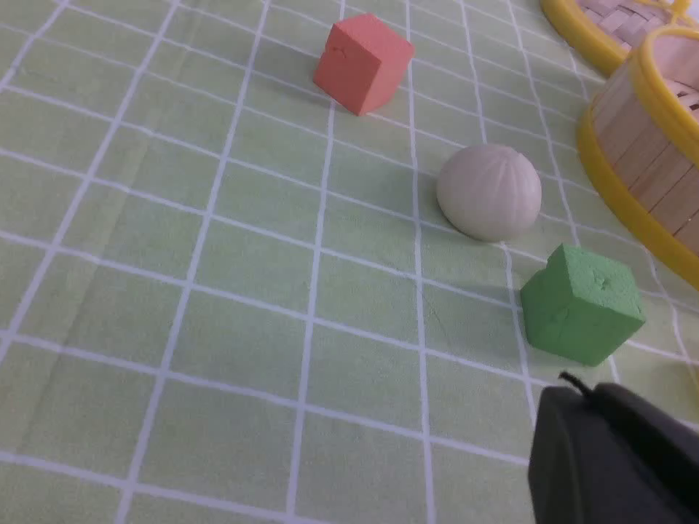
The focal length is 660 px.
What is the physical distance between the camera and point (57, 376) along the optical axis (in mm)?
201

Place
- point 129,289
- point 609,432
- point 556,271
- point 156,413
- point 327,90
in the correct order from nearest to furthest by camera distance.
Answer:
point 609,432 < point 156,413 < point 129,289 < point 556,271 < point 327,90

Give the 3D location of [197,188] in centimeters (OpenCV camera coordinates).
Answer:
(-6.5, -3.1, 27.9)

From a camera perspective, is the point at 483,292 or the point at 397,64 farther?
the point at 397,64

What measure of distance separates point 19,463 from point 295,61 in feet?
0.883

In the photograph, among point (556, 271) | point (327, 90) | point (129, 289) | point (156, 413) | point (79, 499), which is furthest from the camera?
point (327, 90)

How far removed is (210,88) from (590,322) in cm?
21.1

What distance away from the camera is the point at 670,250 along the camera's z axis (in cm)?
37.8

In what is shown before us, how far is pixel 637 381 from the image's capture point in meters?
0.304

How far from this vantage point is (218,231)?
0.267 meters

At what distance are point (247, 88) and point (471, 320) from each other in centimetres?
16.6

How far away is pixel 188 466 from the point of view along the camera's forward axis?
198 millimetres

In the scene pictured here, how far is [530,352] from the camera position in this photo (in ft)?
0.952

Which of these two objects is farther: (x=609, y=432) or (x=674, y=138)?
(x=674, y=138)

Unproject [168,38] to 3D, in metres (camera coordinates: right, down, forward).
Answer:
(-0.095, -0.117, 0.344)

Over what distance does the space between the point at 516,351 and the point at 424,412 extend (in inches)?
2.48

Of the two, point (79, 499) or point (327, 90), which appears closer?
point (79, 499)

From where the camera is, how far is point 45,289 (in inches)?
8.62

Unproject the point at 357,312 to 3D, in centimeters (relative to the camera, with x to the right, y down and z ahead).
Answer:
(0.3, 2.1, 26.7)

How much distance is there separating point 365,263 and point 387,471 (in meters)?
0.096

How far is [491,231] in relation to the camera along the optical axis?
321 mm

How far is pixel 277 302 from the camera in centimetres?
25.4

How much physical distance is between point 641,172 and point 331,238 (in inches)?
7.94
